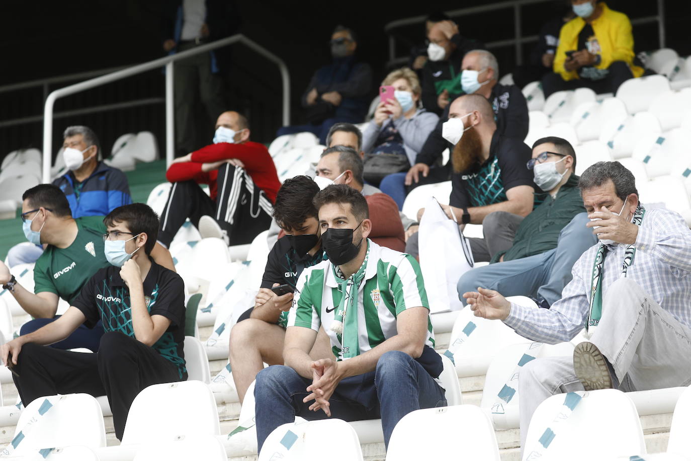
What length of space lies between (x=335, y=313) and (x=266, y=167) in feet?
14.9

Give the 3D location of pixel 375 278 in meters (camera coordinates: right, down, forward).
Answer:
(0.09, 0.14, 5.75)

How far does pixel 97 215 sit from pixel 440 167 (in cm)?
232

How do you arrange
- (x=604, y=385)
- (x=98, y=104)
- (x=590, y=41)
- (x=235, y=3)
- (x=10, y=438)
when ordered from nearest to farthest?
(x=604, y=385) → (x=10, y=438) → (x=590, y=41) → (x=235, y=3) → (x=98, y=104)

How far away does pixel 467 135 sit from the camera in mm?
9125

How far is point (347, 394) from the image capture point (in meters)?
5.41

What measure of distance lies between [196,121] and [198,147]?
1.17 m

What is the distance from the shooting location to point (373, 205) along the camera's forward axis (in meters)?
7.92

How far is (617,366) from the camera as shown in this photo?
5031 millimetres

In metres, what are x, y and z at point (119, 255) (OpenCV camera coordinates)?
(-0.84, 0.09, 7.24)

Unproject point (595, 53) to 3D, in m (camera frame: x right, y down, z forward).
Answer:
(1.67, -1.18, 13.05)

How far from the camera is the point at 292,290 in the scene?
21.3 feet

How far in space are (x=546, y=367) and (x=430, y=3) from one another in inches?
651

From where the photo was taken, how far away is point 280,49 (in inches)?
848

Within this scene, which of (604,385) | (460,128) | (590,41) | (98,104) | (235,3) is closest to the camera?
(604,385)

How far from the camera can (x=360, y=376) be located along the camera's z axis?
17.7 feet

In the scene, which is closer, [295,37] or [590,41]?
[590,41]

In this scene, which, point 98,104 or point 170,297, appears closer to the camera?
point 170,297

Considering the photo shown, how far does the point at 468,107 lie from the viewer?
9.24 metres

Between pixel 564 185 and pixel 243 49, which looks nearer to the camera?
pixel 564 185

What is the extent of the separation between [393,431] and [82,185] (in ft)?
19.0

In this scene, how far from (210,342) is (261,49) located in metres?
7.64

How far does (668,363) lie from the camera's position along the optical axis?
5211 mm
